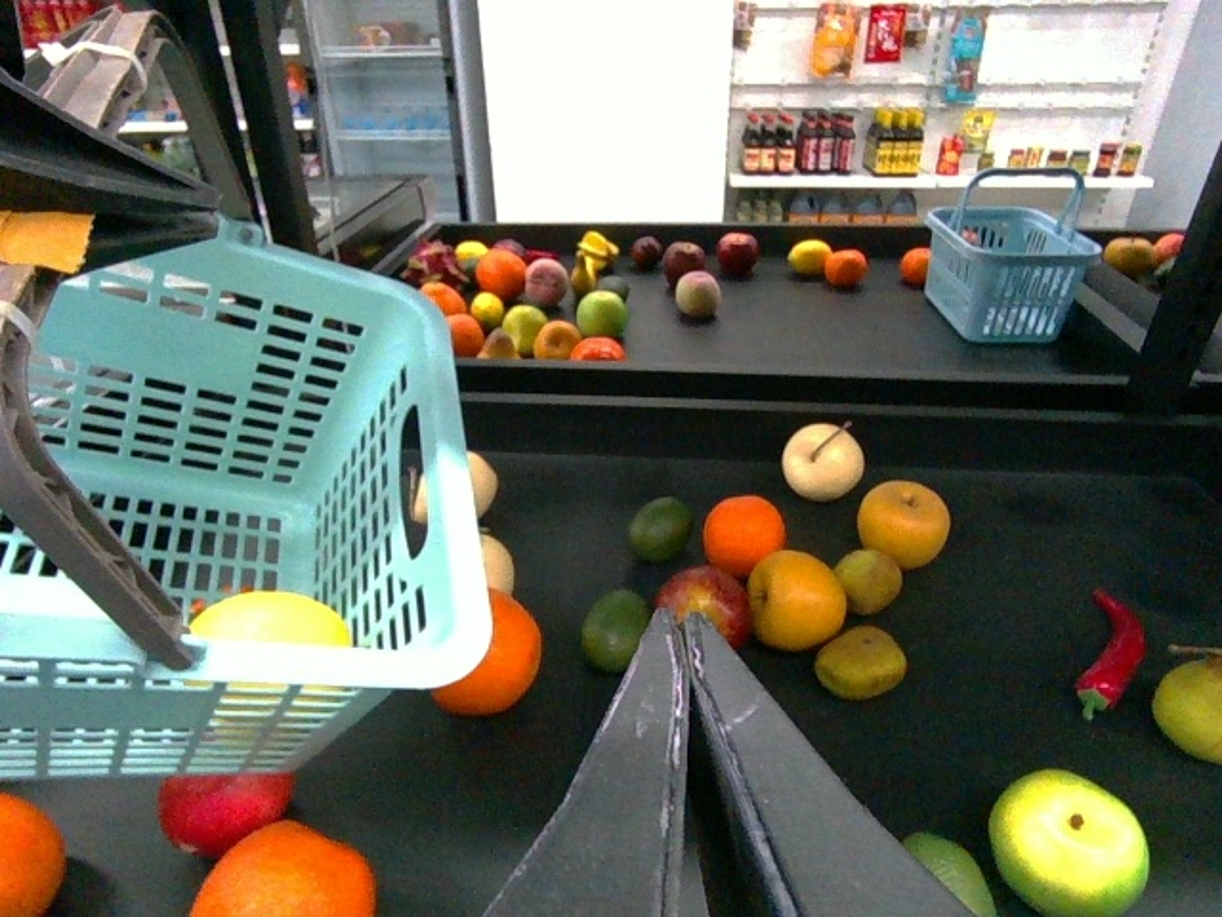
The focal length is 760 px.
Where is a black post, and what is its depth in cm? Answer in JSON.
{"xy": [1180, 325], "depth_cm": 85.4}
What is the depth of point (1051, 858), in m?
0.455
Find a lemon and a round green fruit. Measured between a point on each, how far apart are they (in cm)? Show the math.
Lemon: at (863, 663), depth ~ 60.7 cm
Round green fruit: at (617, 619), depth ~ 65.1 cm
Difference in the image plane ~ 19.9 cm
Depth difference = 65.1 - 60.7 = 4.4 cm
Distance = sqrt(difference in the image plane**2 + depth difference**2) = sqrt(19.9**2 + 4.4**2) = 20.4 cm
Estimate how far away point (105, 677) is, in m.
0.314
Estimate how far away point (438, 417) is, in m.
0.428
